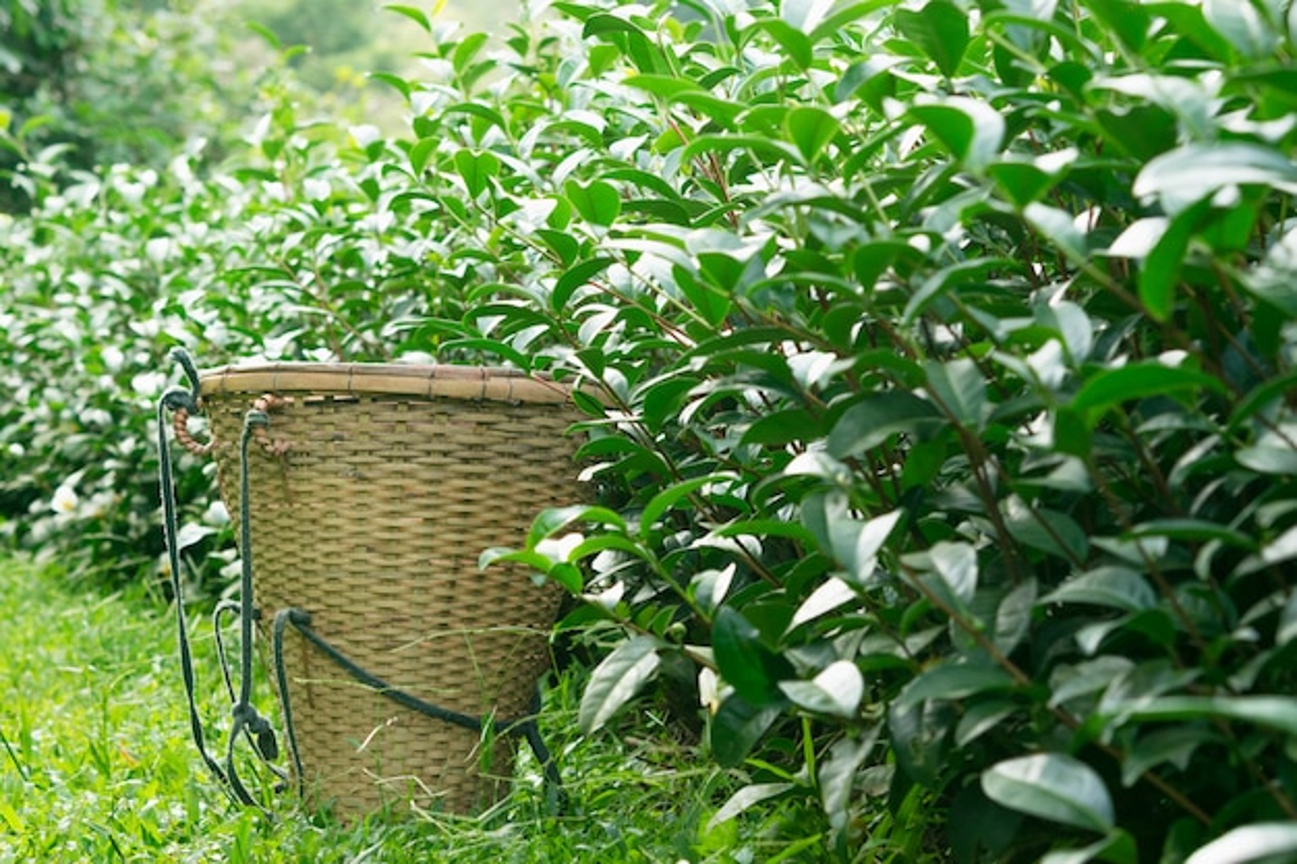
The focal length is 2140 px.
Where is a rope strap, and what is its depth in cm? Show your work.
Position in the image: (396, 697)
Endpoints: (274, 651), (558, 769)
Apparent size = √((558 - 274)² + (769 - 651)²) = 308 px
Physical size ≈ 28.9 cm
Distance = focal length × physical size / apparent size = 2140 × 28.9 / 308 = 200.8 cm
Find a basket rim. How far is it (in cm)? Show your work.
Position in the image: (386, 380)
Endpoints: (199, 376), (568, 388)
Apparent size = √((568 - 199)² + (388 - 376)²) = 369 px
Physical size ≈ 33.2 cm
Distance = focal length × physical size / apparent size = 2140 × 33.2 / 369 = 192.5 cm
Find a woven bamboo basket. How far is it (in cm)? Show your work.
Position in the image: (400, 560)
Endpoints: (380, 365), (425, 804)
Apparent size = √((425 - 380)² + (804 - 365)²) = 441 px
Physical size ≈ 40.9 cm
Distance = focal length × physical size / apparent size = 2140 × 40.9 / 441 = 198.5 cm
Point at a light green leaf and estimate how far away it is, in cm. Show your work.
Position in the image: (1138, 386)
Endpoints: (1072, 400), (1215, 378)
Apparent size = √((1215 - 1072)² + (400 - 378)²) = 145 px
Physical size ≈ 9.2 cm
Distance = focal length × physical size / apparent size = 2140 × 9.2 / 145 = 135.8 cm
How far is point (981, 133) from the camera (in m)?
1.416
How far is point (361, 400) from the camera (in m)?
1.947
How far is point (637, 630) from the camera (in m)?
1.757
